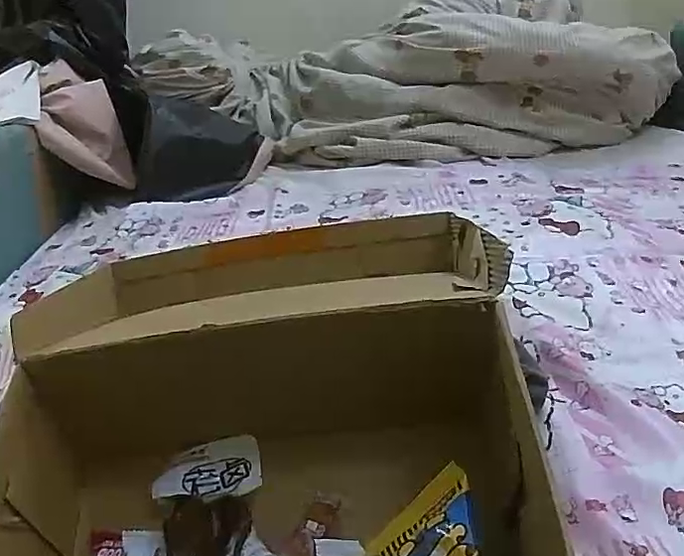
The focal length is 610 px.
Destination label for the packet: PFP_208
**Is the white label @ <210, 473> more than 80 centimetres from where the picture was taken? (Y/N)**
N

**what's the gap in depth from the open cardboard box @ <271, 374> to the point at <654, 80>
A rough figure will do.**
~66 centimetres

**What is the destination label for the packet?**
The destination label for the packet is PFP_208.

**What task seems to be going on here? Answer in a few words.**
Packing or unpacking small packaged items

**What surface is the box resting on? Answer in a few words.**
A bed with a pink-and-white patterned sheet

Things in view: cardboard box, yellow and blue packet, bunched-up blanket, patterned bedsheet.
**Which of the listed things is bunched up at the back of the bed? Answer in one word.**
Blanket

